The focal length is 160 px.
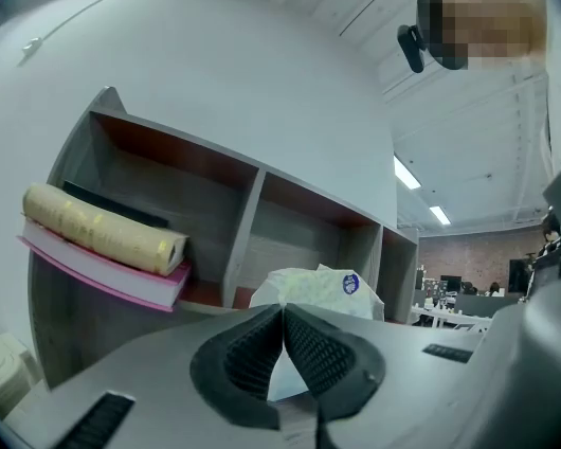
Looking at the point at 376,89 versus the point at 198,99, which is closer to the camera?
the point at 198,99

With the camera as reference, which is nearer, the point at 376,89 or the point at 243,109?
the point at 243,109

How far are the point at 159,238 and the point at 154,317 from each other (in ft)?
0.78

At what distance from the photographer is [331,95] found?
0.55m

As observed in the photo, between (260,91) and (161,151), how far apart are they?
36.4cm

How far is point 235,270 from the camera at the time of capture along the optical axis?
0.20m

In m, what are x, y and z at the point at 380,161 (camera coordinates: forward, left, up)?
(0.629, -0.459, 0.289)

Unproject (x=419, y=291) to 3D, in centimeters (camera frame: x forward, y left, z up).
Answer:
(178.8, -202.5, -100.2)

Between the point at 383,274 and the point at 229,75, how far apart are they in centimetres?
86.4

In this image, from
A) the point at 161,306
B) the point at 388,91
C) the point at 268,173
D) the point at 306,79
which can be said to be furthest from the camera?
the point at 388,91

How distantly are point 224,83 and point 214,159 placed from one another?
34.2cm

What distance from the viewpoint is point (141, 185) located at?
0.26 metres

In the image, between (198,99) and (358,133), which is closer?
(198,99)

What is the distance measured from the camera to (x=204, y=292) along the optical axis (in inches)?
8.97

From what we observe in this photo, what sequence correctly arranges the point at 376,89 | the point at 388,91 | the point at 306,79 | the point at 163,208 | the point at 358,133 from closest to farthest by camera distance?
the point at 163,208, the point at 306,79, the point at 358,133, the point at 376,89, the point at 388,91

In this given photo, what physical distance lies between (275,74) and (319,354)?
701 millimetres

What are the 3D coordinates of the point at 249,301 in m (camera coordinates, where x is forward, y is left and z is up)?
(0.250, 0.052, -0.128)

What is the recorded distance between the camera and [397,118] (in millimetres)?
1377

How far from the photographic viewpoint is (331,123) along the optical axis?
20.21 inches

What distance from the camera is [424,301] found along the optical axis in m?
1.68

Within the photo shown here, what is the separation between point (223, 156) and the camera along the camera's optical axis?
8.57 inches

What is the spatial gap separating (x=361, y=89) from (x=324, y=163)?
0.71m

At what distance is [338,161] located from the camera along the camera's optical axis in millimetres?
497
